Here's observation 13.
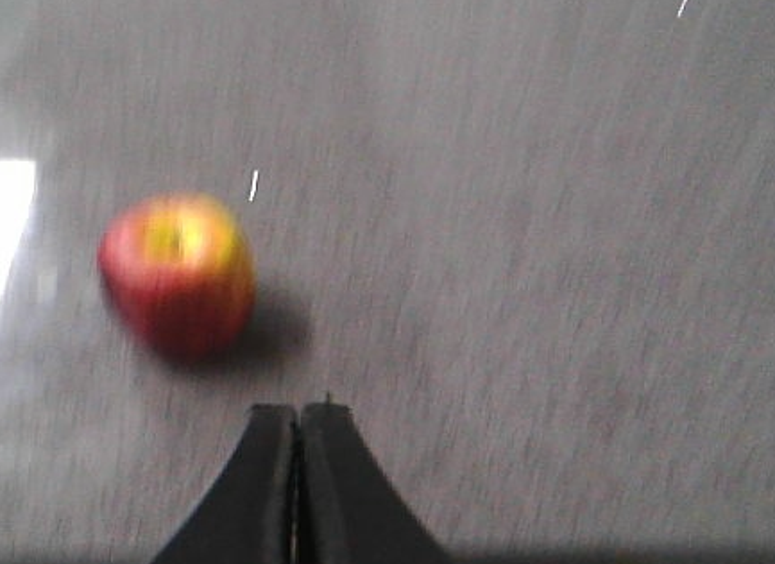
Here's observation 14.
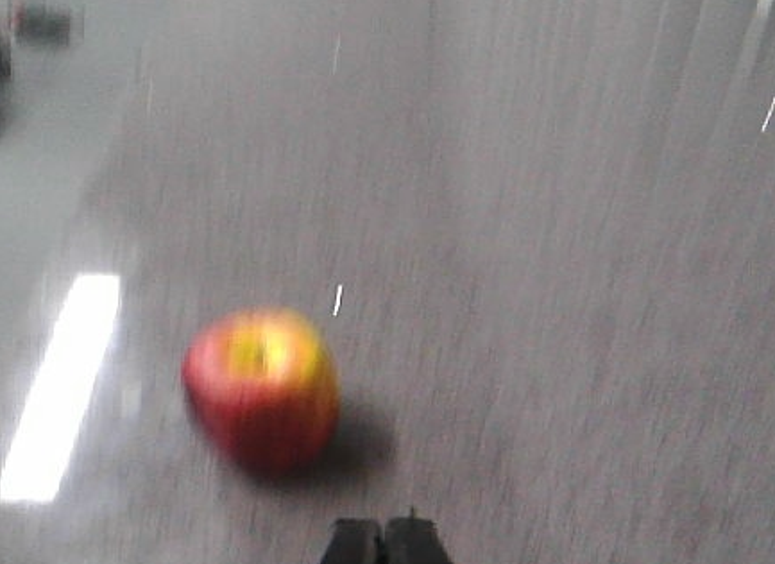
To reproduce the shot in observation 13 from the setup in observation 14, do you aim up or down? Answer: Down
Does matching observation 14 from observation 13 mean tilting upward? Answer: Yes
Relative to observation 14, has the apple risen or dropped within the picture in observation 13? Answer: Risen
